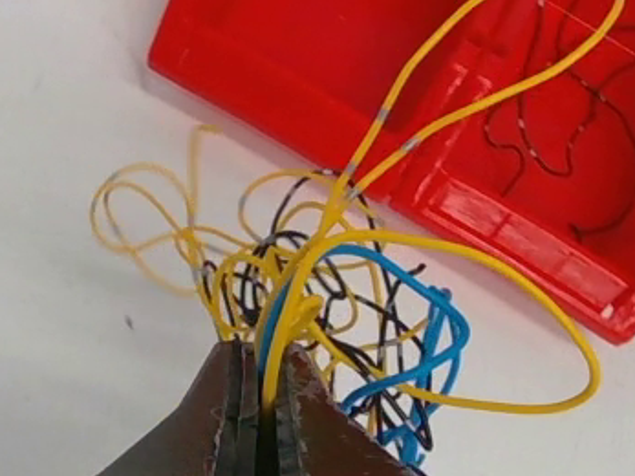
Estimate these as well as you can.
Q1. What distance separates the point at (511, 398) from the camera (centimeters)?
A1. 35.5

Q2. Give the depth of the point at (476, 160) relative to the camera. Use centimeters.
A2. 38.8

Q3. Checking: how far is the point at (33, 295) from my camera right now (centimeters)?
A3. 32.2

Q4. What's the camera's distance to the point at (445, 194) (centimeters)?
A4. 33.8

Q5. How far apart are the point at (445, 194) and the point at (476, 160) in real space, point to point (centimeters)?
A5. 5.9

